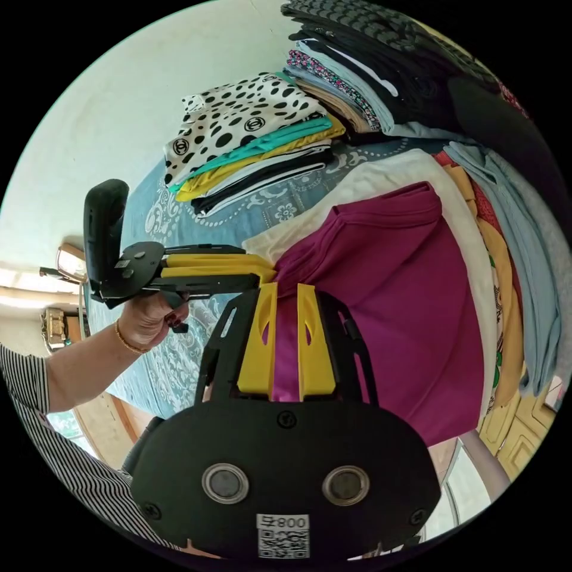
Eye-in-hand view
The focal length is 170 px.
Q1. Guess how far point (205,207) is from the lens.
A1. 0.292 meters

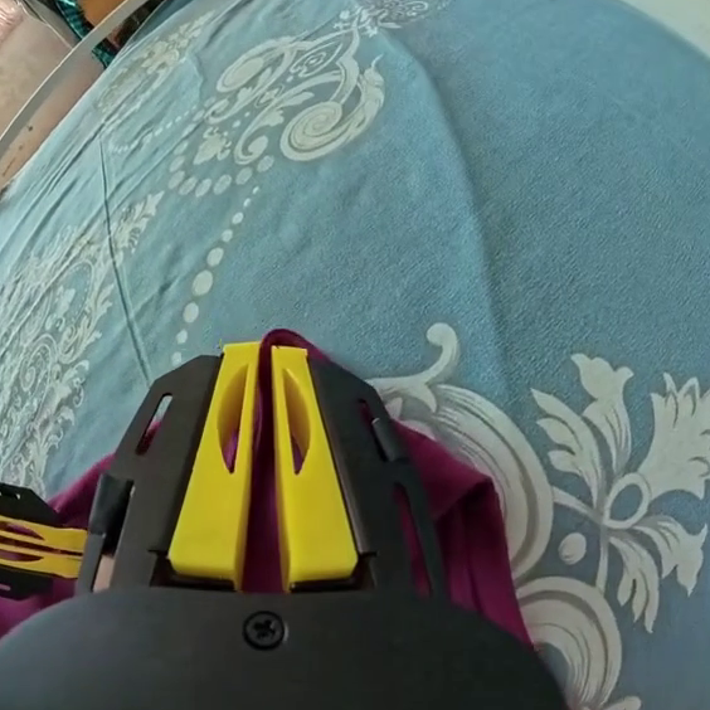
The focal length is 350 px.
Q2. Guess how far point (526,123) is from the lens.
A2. 0.173 meters

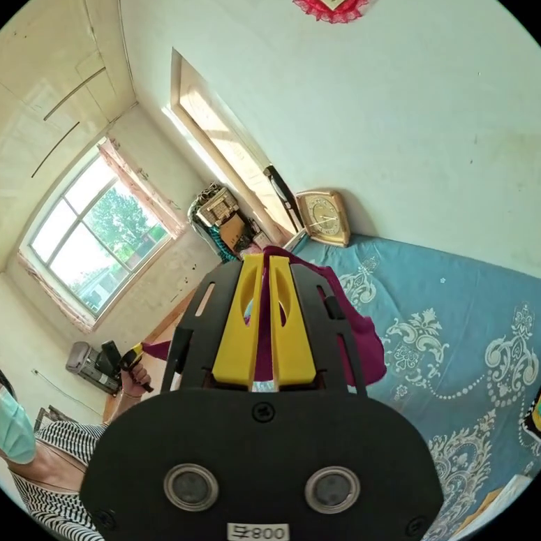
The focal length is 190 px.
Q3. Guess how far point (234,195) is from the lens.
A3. 2.234 meters

